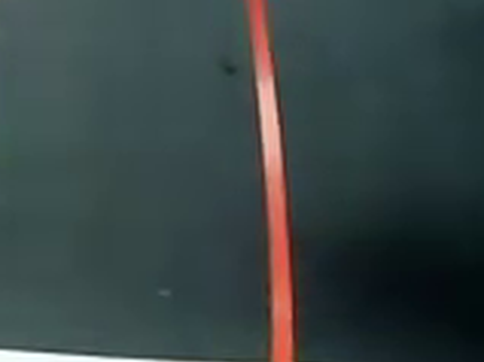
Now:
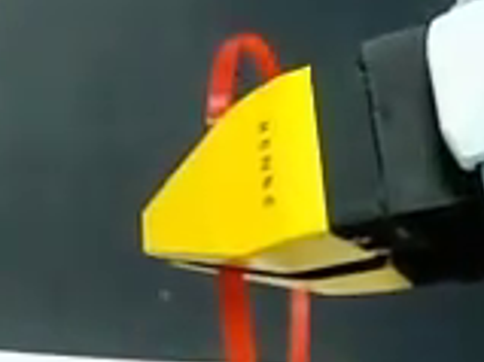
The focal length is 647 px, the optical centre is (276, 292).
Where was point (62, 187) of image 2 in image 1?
[62, 186]
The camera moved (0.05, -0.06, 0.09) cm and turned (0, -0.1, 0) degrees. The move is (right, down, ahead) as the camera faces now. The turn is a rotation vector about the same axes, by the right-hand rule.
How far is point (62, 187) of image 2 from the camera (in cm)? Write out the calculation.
Same point in image 1: (62, 186)
Lens distortion: too large to triangulate
Depth by eye ≈ 42.2 cm
